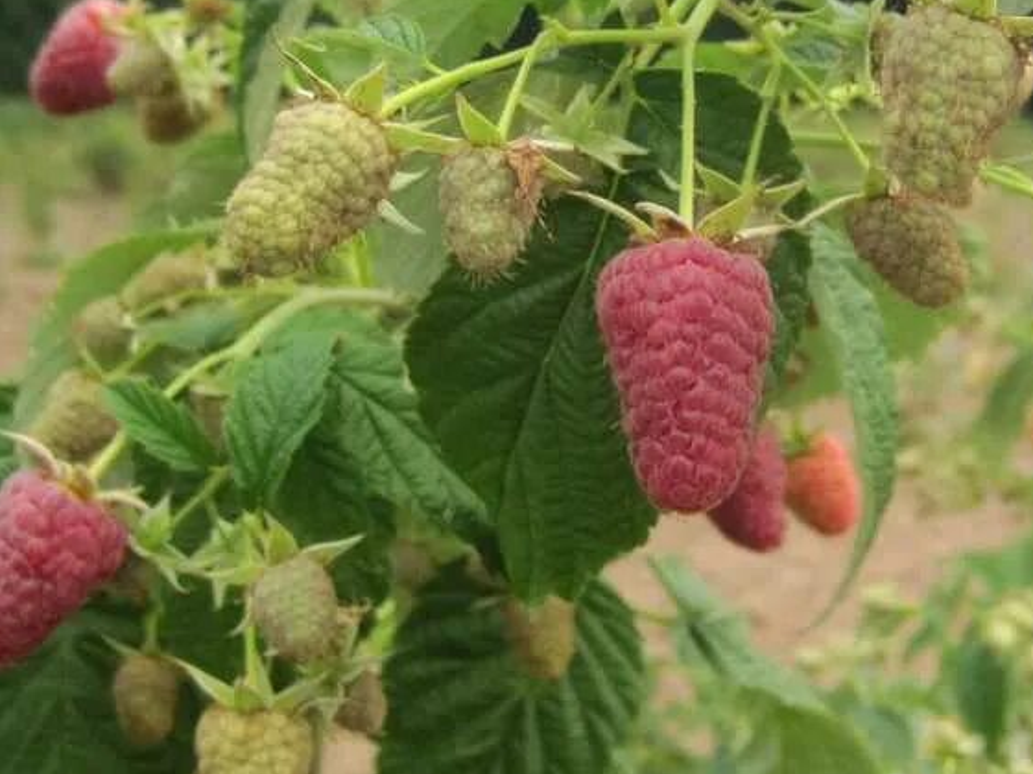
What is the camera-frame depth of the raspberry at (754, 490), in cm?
31.4
